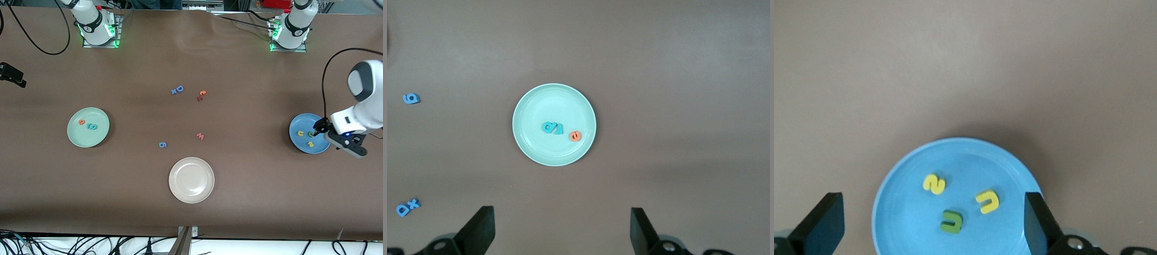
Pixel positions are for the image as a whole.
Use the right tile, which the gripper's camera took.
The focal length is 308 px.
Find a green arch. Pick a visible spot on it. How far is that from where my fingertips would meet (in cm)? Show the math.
Where the fingertips would meet: pixel (935, 198), depth ≈ 16.4 cm
Green arch: pixel (952, 221), depth ≈ 36.4 cm
Ahead = object depth − fingertip depth = 36.4 − 16.4 = 20.0 cm
Right of the fingertips ≈ 0.8 cm
Down from the fingertips ≈ 10.3 cm
Distance = √(ahead² + right² + down²) = √(20.0² + 0.8² + 10.3²) = 22.5 cm
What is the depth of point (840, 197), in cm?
14.9
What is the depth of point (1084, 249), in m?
0.100
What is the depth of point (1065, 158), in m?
0.365
